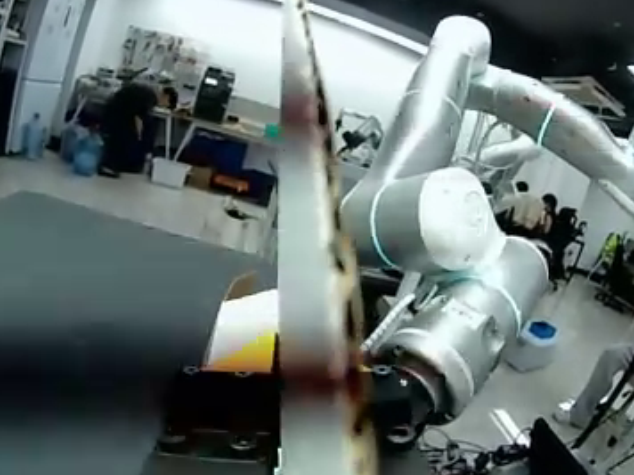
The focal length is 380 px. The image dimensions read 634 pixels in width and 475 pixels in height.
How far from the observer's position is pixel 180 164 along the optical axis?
3.82 m

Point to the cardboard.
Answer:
(317, 313)

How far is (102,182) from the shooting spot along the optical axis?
10.425 ft

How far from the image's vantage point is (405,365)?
27.4 centimetres

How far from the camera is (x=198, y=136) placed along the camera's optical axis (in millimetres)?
4160

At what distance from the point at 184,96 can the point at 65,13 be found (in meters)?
1.92

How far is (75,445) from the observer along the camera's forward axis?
21.2 centimetres

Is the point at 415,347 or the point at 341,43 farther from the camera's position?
the point at 341,43

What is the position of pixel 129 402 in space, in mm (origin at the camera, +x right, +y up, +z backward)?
(-162, -152, -281)

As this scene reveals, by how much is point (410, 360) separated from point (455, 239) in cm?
11.0

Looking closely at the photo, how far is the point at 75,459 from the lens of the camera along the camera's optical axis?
201 millimetres

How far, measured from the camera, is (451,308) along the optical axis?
308mm

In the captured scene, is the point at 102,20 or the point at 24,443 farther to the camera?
the point at 102,20

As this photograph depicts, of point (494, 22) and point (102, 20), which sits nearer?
point (102, 20)

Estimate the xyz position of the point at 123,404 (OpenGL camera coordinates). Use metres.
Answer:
(-0.165, -0.153, -0.277)

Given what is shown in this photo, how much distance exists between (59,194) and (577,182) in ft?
22.84

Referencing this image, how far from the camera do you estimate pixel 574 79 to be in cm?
351.9

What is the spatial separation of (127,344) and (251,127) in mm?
4367
